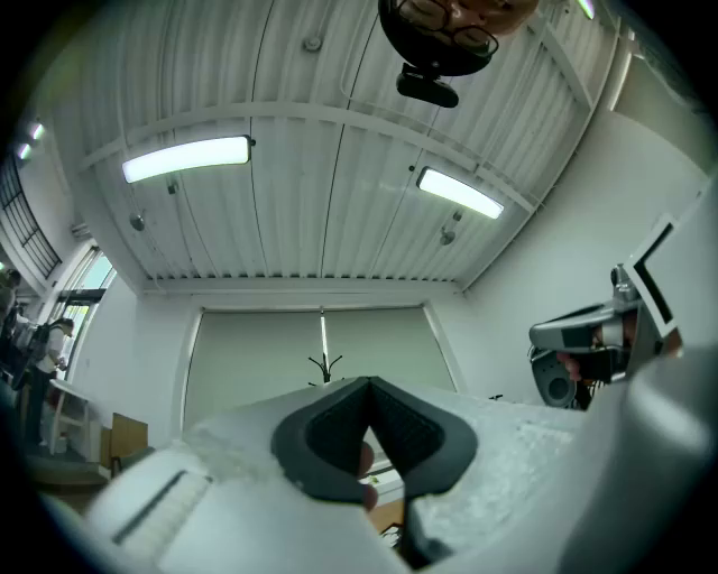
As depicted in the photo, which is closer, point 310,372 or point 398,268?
point 310,372

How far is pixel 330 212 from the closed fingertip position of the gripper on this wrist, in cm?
170.7

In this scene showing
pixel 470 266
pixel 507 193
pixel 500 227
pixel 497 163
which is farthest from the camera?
pixel 470 266

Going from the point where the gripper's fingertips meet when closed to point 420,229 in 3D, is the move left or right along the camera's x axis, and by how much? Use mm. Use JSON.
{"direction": "right", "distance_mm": 691}

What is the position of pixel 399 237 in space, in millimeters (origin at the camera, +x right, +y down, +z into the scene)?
(453, -654, 1984)

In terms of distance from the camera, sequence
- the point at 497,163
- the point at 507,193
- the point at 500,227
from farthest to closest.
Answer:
the point at 500,227 → the point at 507,193 → the point at 497,163

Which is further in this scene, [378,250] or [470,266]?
[470,266]

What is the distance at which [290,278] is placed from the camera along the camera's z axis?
7.115ft

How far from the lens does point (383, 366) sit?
2046 mm

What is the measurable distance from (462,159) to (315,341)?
251.1 cm

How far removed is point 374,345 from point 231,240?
7.027ft

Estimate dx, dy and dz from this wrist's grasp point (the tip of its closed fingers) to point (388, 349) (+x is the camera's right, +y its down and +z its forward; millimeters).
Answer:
(344, 749, 2104)

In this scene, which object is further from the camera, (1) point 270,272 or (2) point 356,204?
(1) point 270,272

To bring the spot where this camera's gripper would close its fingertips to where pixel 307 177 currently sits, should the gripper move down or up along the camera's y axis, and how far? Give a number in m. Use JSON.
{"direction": "up", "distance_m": 1.021}

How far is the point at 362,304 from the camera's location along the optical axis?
2.44 meters

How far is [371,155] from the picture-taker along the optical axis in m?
1.20

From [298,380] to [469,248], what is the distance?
2.98m

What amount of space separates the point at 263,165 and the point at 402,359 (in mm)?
2612

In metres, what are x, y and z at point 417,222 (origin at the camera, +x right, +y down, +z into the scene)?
(0.644, -0.798, 1.848)

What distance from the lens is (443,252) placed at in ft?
7.68

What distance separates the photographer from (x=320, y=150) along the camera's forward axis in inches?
43.13

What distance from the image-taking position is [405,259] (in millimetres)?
2325

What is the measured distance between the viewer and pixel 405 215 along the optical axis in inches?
68.92

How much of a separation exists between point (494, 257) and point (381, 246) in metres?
1.91

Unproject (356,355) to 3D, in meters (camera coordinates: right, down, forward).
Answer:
(-0.084, 0.828, 2.047)

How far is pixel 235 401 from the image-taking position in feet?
4.41

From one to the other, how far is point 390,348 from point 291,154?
2406mm
